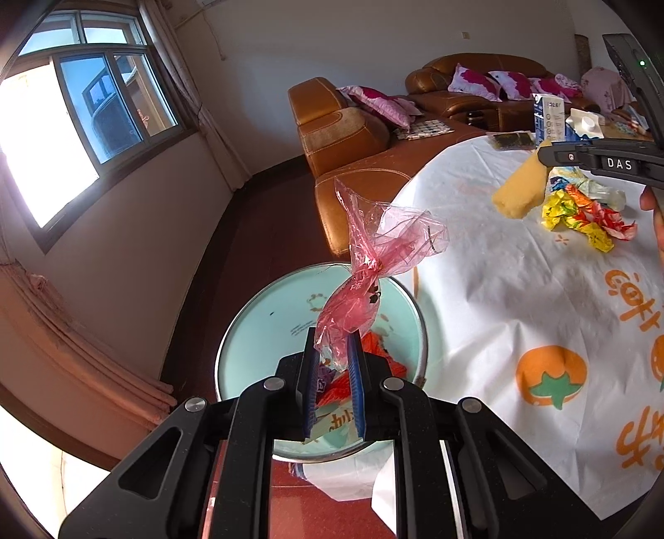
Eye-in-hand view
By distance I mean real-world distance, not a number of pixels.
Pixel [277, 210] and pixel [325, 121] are three feet apart.
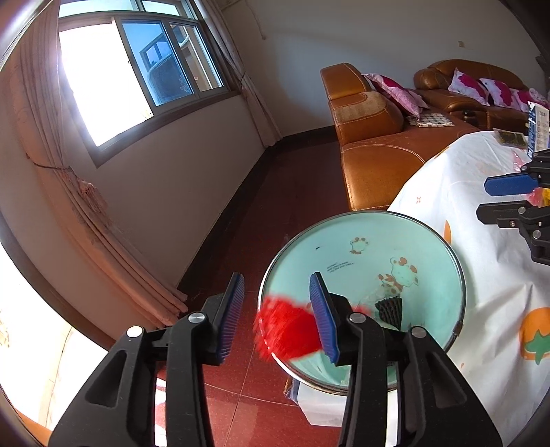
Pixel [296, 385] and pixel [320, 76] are nine feet apart.
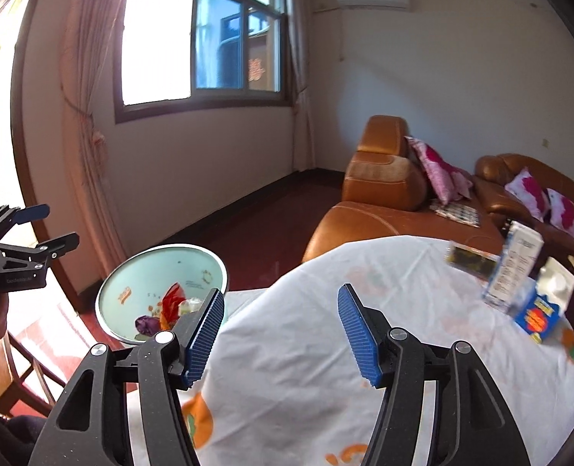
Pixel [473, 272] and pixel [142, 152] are five feet apart.
